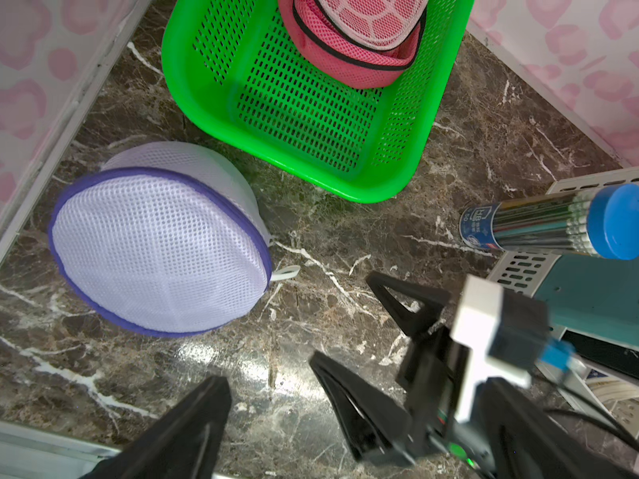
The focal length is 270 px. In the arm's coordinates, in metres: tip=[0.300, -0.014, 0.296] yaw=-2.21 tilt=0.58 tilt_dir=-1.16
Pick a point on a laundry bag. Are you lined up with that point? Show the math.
Laundry bag: at (160, 236)
Where the gripper would land: (290, 285)
Offset right in the picture ≈ -0.110 m
Offset up in the picture ≈ 0.057 m
Picture right, in the arm's axes = (cos(yaw), sin(yaw)) = (cos(-2.21), sin(-2.21)) = (-0.597, -0.803)
Picture up, in the arm's axes = (-sin(yaw), cos(yaw)) = (0.803, -0.597)
Move = offset right × picture right + offset up × picture up = -0.110 × (-0.597, -0.803) + 0.057 × (0.803, -0.597) = (0.111, 0.054) m
Target = tip + move = (0.300, -0.014) + (0.111, 0.054) = (0.411, 0.040) m
Length of the move = √(0.111² + 0.054²) = 0.123 m
Lined up (within 0.02 m)? 0.123 ≥ 0.02, so no
